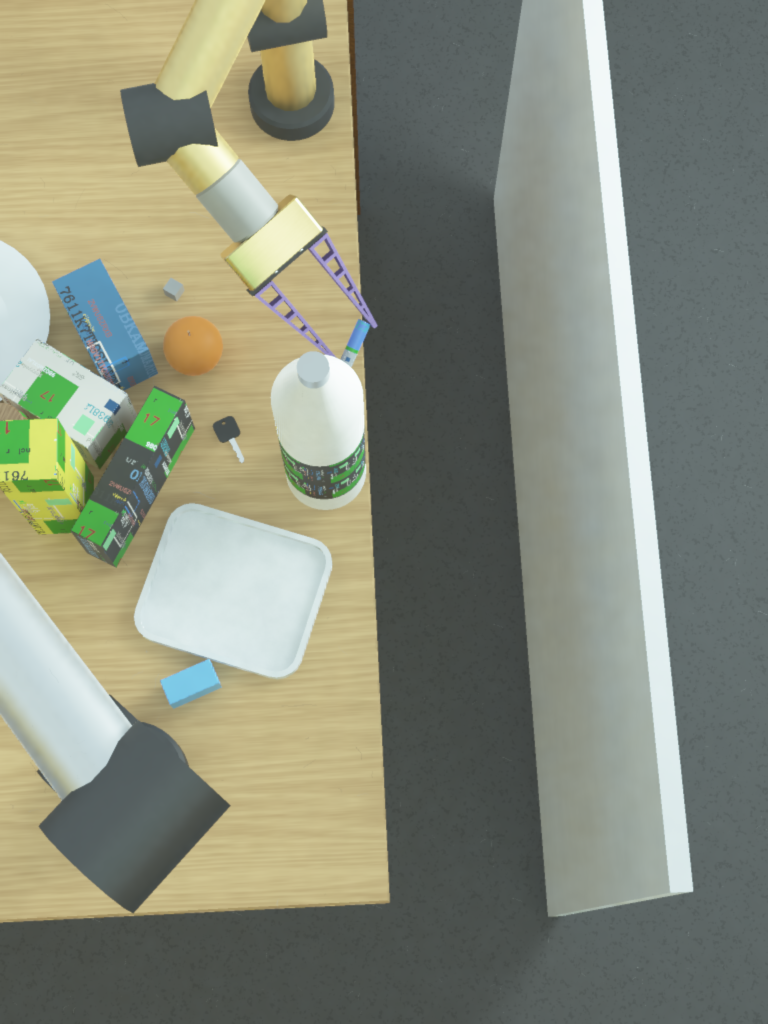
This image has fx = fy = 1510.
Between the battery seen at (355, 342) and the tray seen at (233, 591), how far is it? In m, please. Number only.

0.30

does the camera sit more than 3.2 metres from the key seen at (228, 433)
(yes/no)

no

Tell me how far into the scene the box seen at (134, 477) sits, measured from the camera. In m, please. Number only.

1.56

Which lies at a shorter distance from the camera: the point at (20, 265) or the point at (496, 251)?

point at (20, 265)

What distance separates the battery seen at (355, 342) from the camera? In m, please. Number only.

1.59

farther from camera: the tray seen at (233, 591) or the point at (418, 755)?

point at (418, 755)

